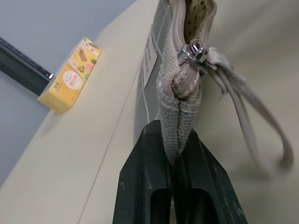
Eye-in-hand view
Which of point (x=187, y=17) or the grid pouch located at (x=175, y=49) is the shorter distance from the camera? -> The grid pouch located at (x=175, y=49)
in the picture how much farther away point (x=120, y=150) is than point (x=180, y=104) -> About 15.5 centimeters
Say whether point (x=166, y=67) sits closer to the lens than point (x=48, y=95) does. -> Yes
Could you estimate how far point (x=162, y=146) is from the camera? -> About 7.0 centimeters
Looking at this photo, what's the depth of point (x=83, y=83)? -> About 49.2 centimeters
